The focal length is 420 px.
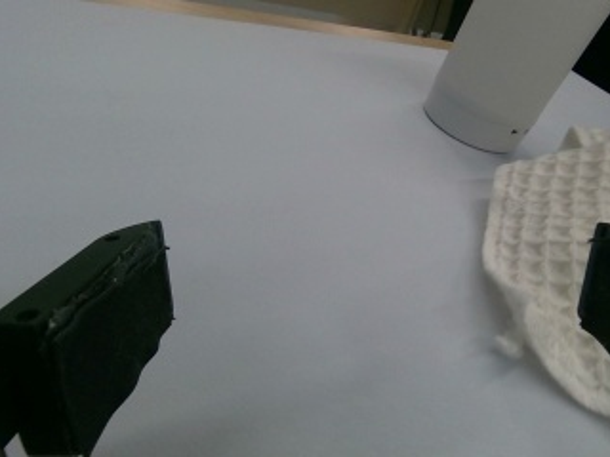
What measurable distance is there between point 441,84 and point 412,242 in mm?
159

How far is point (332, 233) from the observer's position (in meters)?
0.197

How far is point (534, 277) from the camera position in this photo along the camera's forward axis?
193mm

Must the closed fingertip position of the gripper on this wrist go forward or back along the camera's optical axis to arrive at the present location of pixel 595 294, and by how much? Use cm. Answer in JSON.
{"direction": "back", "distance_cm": 2.9}

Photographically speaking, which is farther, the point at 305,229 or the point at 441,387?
the point at 305,229

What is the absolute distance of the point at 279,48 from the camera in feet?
1.121

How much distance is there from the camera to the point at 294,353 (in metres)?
0.147

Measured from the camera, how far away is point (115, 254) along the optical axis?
7.7cm

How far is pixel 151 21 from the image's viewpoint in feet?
1.026

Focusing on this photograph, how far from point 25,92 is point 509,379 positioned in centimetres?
26.2

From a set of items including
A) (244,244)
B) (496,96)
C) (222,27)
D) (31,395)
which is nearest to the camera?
(31,395)

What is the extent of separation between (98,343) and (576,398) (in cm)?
17.7

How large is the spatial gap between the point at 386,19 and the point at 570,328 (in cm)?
190.8

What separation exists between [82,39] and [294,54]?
153 mm

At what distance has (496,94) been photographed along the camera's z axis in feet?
0.904

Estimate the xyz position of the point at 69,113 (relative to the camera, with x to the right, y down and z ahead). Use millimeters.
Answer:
(-116, -57, 211)

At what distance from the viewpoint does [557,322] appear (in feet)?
0.578

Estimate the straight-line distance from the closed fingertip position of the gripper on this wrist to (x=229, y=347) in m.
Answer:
0.066

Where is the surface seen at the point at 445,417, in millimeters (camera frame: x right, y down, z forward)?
(50, 67, 143)

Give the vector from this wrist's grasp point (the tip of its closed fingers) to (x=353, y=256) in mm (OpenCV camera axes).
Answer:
(6, 11, 79)

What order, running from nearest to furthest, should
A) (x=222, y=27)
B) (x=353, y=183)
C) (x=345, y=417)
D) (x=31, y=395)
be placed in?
(x=31, y=395), (x=345, y=417), (x=353, y=183), (x=222, y=27)

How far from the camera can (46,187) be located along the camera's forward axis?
17.3 cm

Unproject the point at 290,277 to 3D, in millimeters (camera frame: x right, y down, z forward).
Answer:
(-6, 20, 172)

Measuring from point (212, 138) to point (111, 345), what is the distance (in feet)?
0.563

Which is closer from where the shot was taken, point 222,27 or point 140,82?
point 140,82

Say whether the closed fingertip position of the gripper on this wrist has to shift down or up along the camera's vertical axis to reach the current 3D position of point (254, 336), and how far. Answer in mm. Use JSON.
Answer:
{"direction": "down", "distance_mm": 36}
